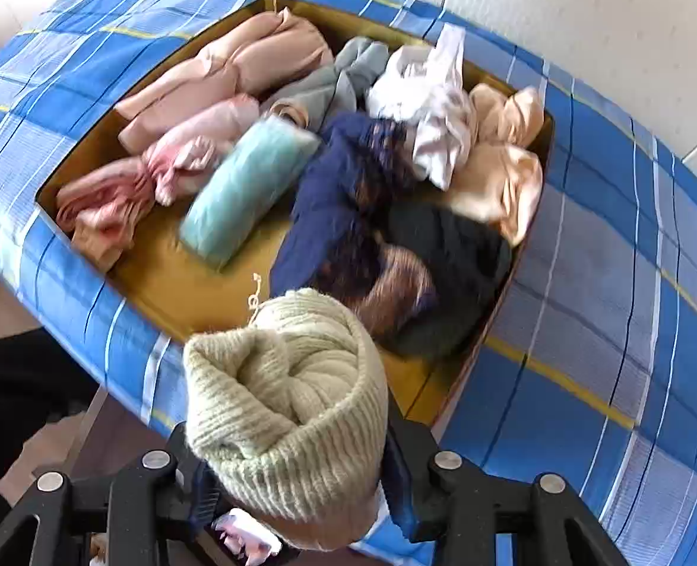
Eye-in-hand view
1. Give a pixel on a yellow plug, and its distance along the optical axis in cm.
not in the image
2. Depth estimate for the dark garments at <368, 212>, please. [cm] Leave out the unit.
20.4
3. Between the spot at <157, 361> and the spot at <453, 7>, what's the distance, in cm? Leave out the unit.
50.8
